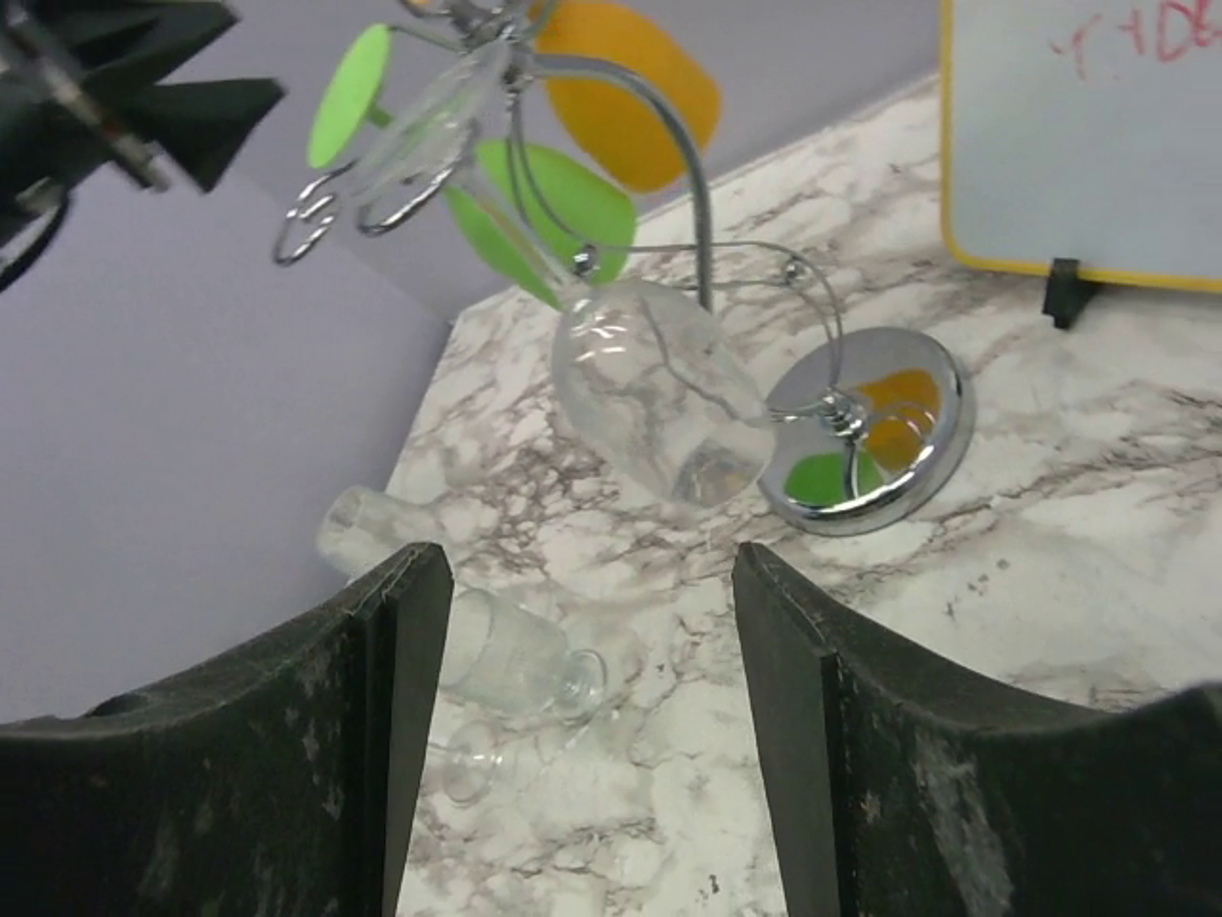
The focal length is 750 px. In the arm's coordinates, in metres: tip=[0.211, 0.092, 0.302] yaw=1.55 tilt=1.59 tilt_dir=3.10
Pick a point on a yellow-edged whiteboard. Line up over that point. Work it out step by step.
Yellow-edged whiteboard: at (1079, 104)
Going straight down, the gripper lands at: (1052, 854)
Offset right in the image: about 0.161 m
Offset up in the image: about 0.302 m
Image right, in the arm's axes = (cos(yaw), sin(yaw)) = (cos(1.55), sin(1.55)) = (0.021, 1.000)
Image up, in the arm's axes = (-sin(yaw), cos(yaw)) = (-1.000, 0.021)
Move = offset right * image right + offset up * image up = 0.161 * (0.021, 1.000) + 0.302 * (-1.000, 0.021) = (-0.299, 0.167) m
New position = tip + move = (0.211, 0.092) + (-0.299, 0.167) = (-0.088, 0.259) m
Length of the move = sqrt((-0.299)^2 + 0.167^2) = 0.342 m
Already lined up (within 0.02 m)? 0.342 >= 0.02, so no
